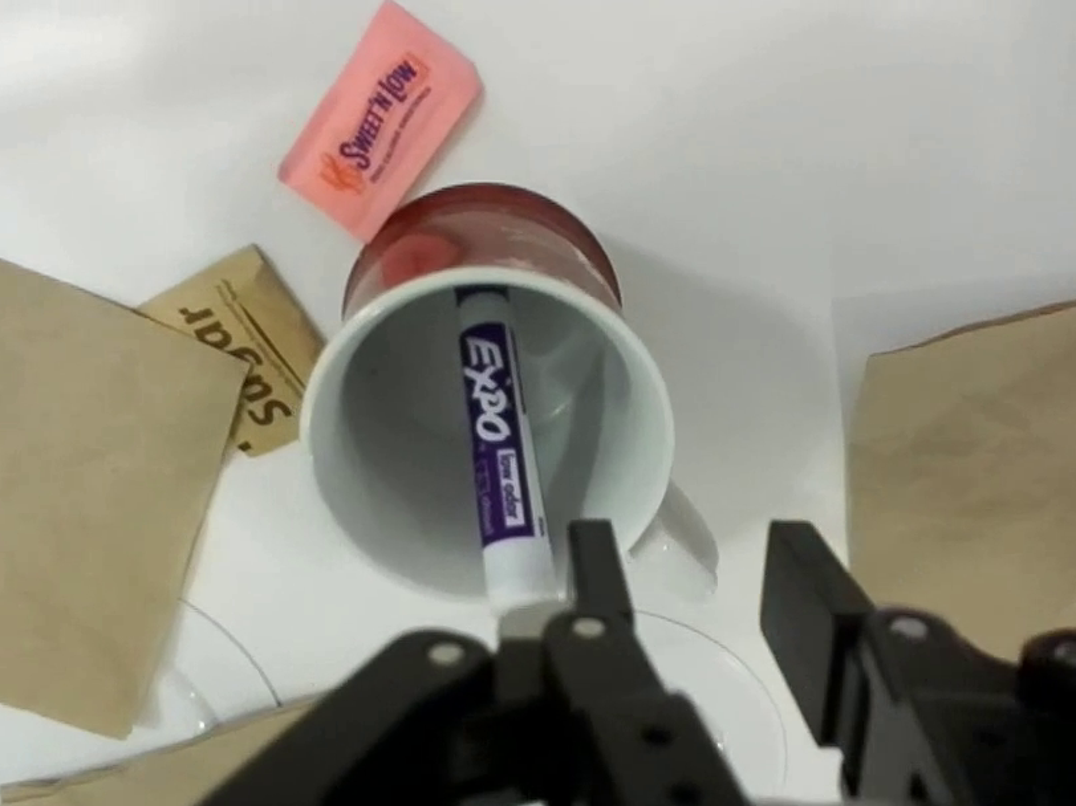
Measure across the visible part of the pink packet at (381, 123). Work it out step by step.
Real size ≈ 3.4 cm
Endpoints: (331, 87), (431, 159)
Apparent size = √((431 − 331)² + (159 − 87)²) = 123 px
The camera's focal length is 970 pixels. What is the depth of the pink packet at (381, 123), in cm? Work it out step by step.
Distance = focal length × real size / apparent size = 970 × 3.4 / 123 = 26.8 cm
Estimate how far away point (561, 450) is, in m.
0.308
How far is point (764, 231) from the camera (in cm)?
30.6
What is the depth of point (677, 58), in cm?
28.1
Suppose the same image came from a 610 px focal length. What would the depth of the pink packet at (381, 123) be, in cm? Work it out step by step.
Distance = focal length × real size / apparent size = 610 × 3.4 / 123 = 16.9 cm
